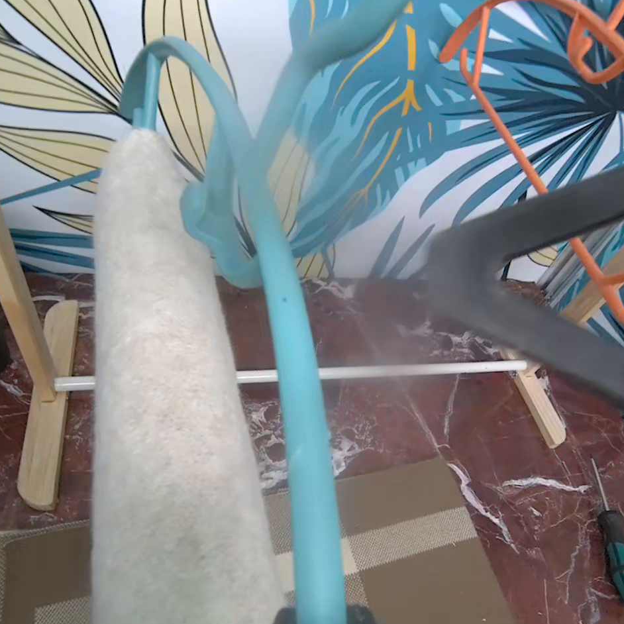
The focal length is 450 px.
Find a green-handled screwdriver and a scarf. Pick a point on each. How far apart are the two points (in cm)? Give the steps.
Green-handled screwdriver: pixel (622, 561), depth ≈ 48.9 cm
Scarf: pixel (168, 389), depth ≈ 16.5 cm
Gap in the image plane ≈ 43.1 cm
Depth gap = 48.9 − 16.5 = 32.4 cm
Distance = √(gap in the image plane² + depth gap²) = √(43.1² + 32.4²) = 53.9 cm
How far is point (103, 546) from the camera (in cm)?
14.6
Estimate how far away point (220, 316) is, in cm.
20.4
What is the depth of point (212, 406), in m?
0.167
